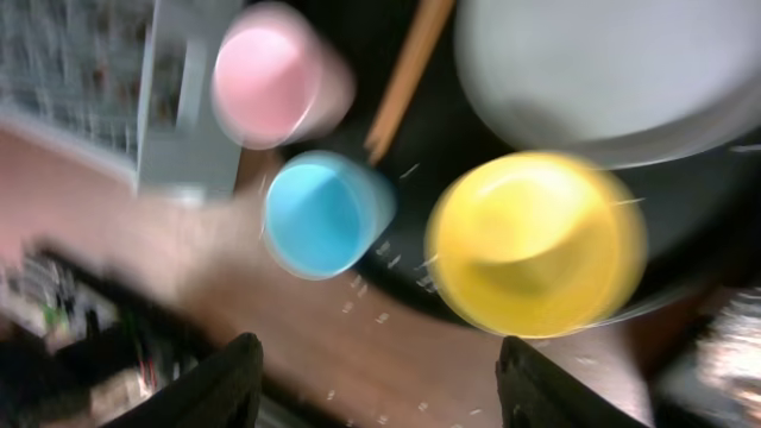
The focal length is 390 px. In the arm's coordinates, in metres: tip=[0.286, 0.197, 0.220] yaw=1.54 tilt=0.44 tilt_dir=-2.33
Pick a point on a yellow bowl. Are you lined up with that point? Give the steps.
Yellow bowl: at (535, 237)
Going straight down, the gripper lands at: (471, 221)
Error right in the image ≈ 0.046 m
Error up in the image ≈ -0.011 m
Image right, in the arm's axes = (cos(yaw), sin(yaw)) = (cos(1.54), sin(1.54)) = (0.031, 1.000)
Image up, in the arm's axes = (-sin(yaw), cos(yaw)) = (-1.000, 0.031)
Move = error right × image right + error up × image up = 0.046 × (0.031, 1.000) + (-0.011) × (-1.000, 0.031) = (0.012, 0.046) m
New position = tip + move = (0.286, 0.197) + (0.012, 0.046) = (0.298, 0.243) m
Distance to move = √(0.012² + 0.046²) = 0.048 m
Lined up (within 0.02 m)? 0.048 ≥ 0.02, so no
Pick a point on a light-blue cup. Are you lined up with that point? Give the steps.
Light-blue cup: at (331, 203)
Going straight down, the gripper lands at: (471, 221)
Error right in the image ≈ -0.103 m
Error up in the image ≈ 0.012 m
Image right, in the arm's axes = (cos(yaw), sin(yaw)) = (cos(1.54), sin(1.54)) = (0.031, 1.000)
Image up, in the arm's axes = (-sin(yaw), cos(yaw)) = (-1.000, 0.031)
Move = error right × image right + error up × image up = -0.103 × (0.031, 1.000) + 0.012 × (-1.000, 0.031) = (-0.015, -0.103) m
New position = tip + move = (0.286, 0.197) + (-0.015, -0.103) = (0.271, 0.094) m
Distance to move = √((-0.015)² + (-0.103)²) = 0.104 m
Lined up (within 0.02 m)? 0.104 ≥ 0.02, so no
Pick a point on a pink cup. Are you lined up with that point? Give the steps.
Pink cup: at (281, 82)
Going straight down, the gripper lands at: (471, 221)
Error right in the image ≈ -0.143 m
Error up in the image ≈ 0.104 m
Image right, in the arm's axes = (cos(yaw), sin(yaw)) = (cos(1.54), sin(1.54)) = (0.031, 1.000)
Image up, in the arm's axes = (-sin(yaw), cos(yaw)) = (-1.000, 0.031)
Move = error right × image right + error up × image up = -0.143 × (0.031, 1.000) + 0.104 × (-1.000, 0.031) = (-0.108, -0.140) m
New position = tip + move = (0.286, 0.197) + (-0.108, -0.140) = (0.178, 0.057) m
Distance to move = √((-0.108)² + (-0.140)²) = 0.177 m
Lined up (within 0.02 m)? 0.177 ≥ 0.02, so no
